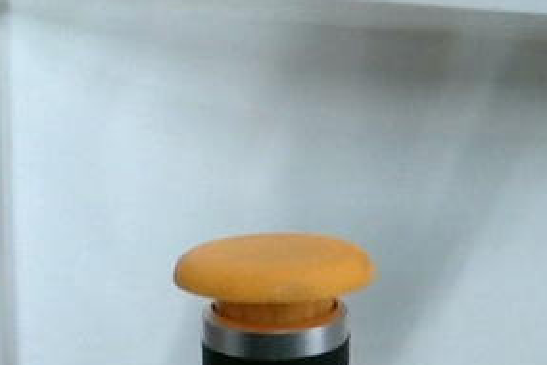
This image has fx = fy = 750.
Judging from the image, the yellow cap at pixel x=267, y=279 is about 4 cm long.
